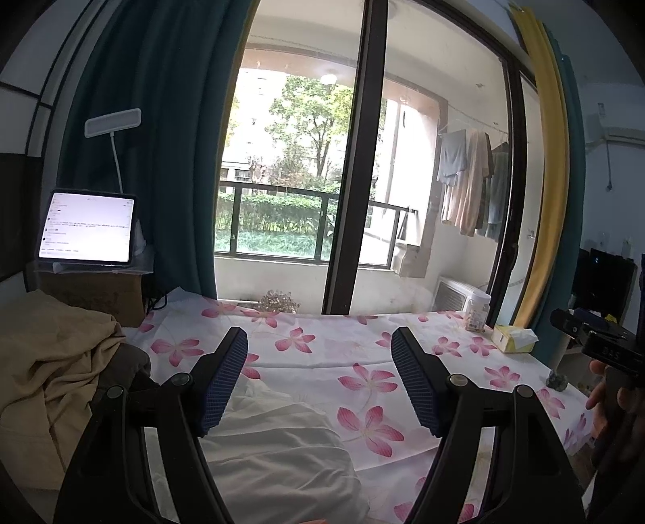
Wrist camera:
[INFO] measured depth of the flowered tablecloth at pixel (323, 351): 499mm
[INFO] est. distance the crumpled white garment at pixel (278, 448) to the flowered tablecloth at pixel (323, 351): 315mm
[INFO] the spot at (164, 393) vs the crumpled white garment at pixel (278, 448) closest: The spot at (164, 393)
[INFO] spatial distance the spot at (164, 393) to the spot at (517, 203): 1300mm
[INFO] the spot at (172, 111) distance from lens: 405mm
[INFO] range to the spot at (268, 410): 232mm
